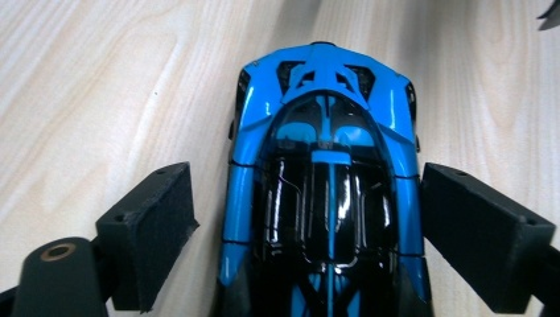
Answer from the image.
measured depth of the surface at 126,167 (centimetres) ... 11.9
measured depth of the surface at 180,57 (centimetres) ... 13.9
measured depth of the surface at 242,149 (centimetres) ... 8.4
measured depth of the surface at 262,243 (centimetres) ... 7.3
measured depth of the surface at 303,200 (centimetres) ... 7.5
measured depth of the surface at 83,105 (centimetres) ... 13.0
